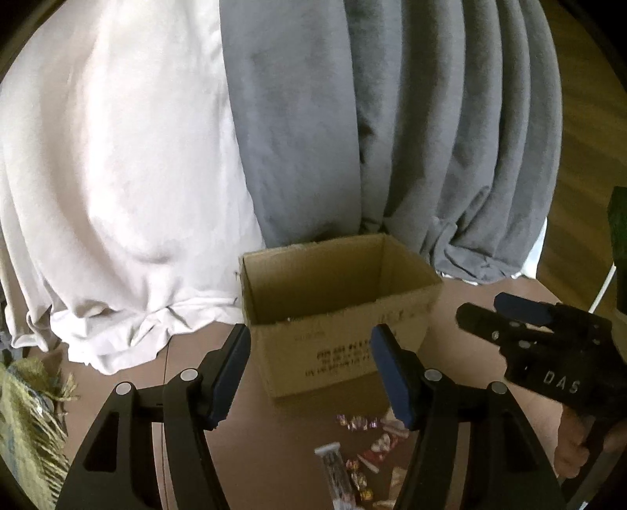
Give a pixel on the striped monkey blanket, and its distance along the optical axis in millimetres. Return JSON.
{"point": null, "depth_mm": null}
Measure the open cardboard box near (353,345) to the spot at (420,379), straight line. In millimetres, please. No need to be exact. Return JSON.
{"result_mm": 192}
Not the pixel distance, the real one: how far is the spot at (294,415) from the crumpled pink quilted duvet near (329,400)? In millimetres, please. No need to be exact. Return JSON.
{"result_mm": null}
